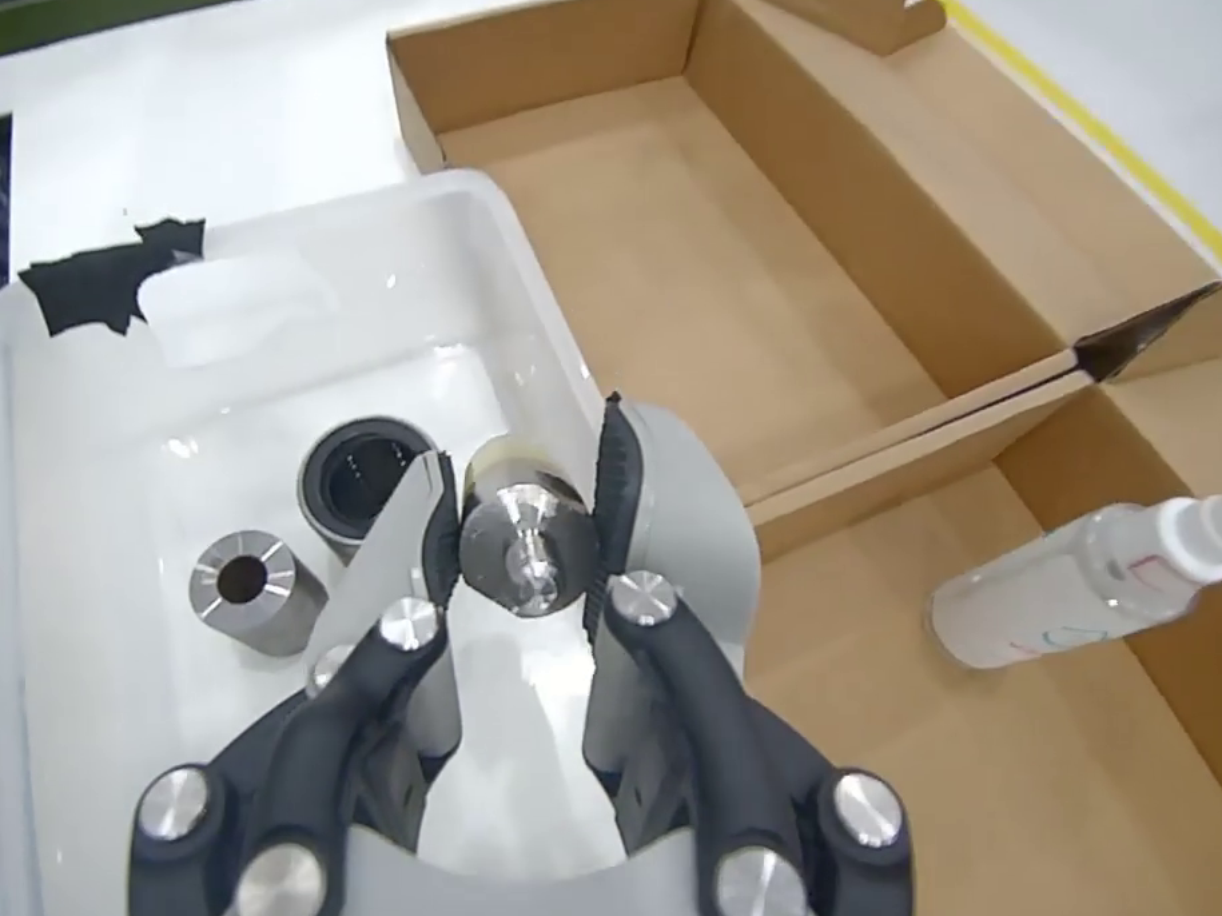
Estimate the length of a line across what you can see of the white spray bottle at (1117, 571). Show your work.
Real size ≈ 4.1 cm
Endpoints: (1096, 511), (1139, 630)
Apparent size = √((1139 − 1096)² + (630 − 511)²) = 127 px
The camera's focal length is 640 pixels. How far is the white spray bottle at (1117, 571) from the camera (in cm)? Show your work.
Distance from the camera = focal length × real size ÷ apparent size = 640 × 4.1 ÷ 127 = 20.7 cm
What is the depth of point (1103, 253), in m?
0.409
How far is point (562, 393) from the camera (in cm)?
23.2
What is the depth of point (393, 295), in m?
0.294
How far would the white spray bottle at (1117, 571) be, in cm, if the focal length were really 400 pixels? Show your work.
Distance from the camera = focal length × real size ÷ apparent size = 400 × 4.1 ÷ 127 = 12.9 cm
